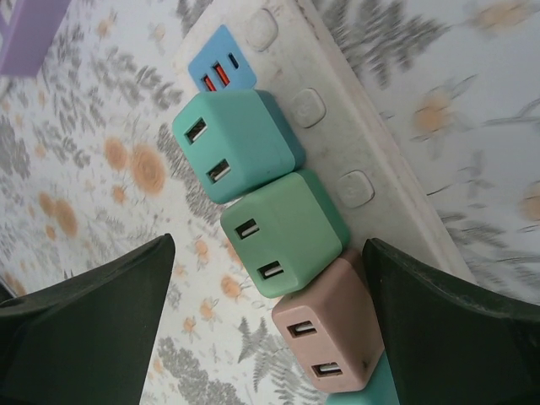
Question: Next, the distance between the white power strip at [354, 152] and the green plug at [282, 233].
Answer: 0.049 metres or so.

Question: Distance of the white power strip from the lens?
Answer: Around 0.143 metres.

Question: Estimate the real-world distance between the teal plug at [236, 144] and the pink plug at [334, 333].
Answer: Somewhere around 0.081 metres.

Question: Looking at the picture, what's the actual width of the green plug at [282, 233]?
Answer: About 0.049 metres, judging by the image.

